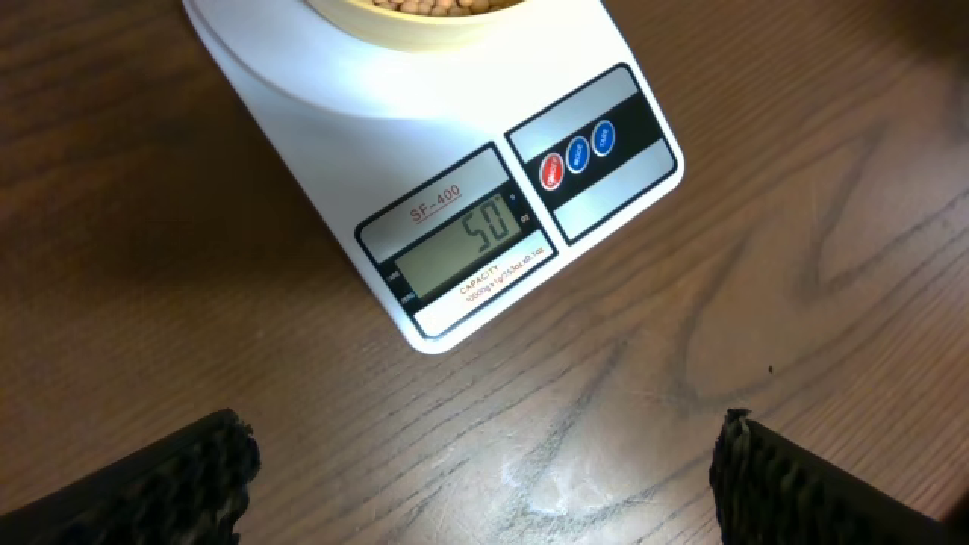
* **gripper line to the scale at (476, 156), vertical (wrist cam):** 2.7cm up
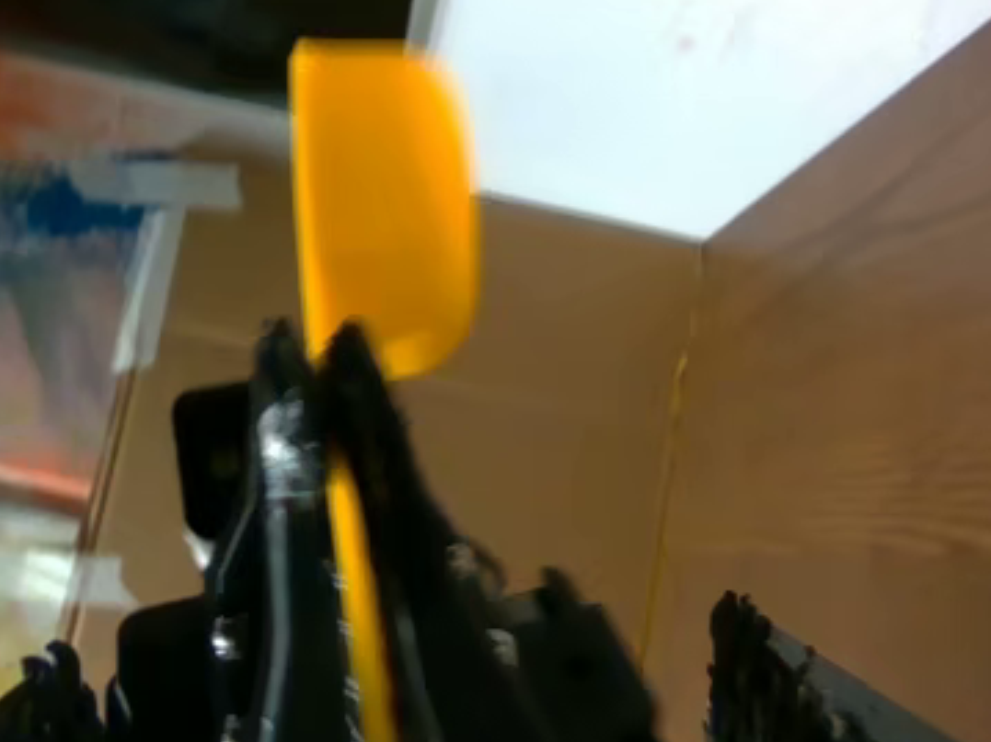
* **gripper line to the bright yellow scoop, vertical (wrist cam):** 4.1cm up
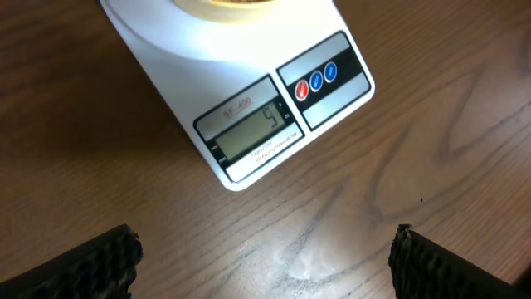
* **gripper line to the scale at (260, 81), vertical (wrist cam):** 2.9cm up
